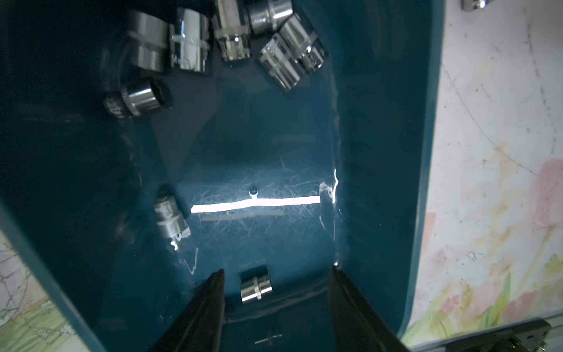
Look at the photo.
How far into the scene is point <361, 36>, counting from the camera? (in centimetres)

11 cm.

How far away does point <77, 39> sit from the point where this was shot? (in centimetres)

9 cm.

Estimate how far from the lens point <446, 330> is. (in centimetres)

28 cm.

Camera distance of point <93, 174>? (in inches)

4 in.

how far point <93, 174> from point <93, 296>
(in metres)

0.05 m.

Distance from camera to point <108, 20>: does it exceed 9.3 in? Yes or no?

No.

